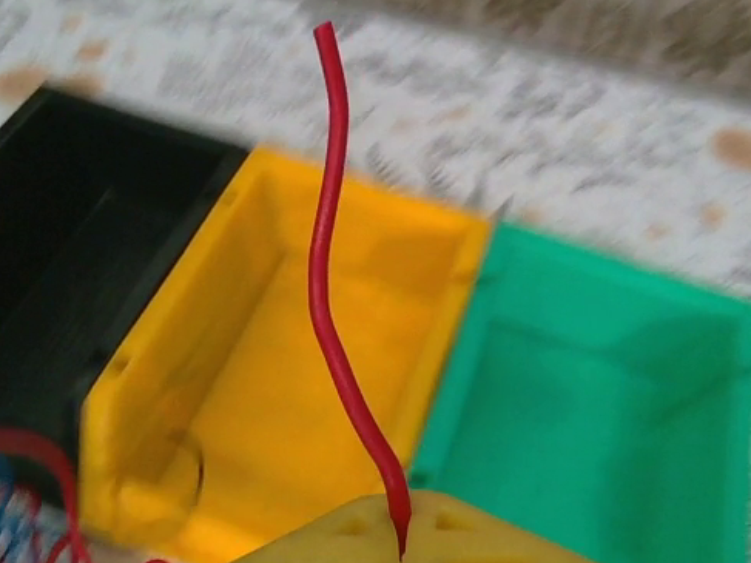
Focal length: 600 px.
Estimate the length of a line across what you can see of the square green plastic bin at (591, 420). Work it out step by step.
True size ≈ 12.8 cm
Edges: (440, 390), (748, 492)
Size in the image = √((748 - 440)² + (492 - 390)²) = 324 px
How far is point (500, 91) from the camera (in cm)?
42.7
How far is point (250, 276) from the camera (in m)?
0.309
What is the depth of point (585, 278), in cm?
28.0
